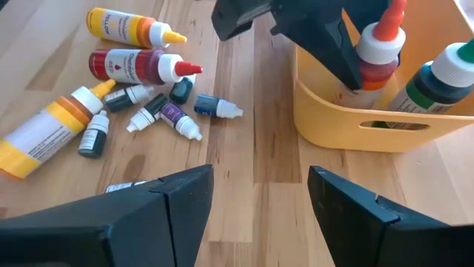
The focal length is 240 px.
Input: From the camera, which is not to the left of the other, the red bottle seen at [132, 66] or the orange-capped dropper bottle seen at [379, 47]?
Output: the orange-capped dropper bottle
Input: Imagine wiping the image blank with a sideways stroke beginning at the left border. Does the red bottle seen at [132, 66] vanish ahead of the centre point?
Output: yes
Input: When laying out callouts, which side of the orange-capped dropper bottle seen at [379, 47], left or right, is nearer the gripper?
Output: left
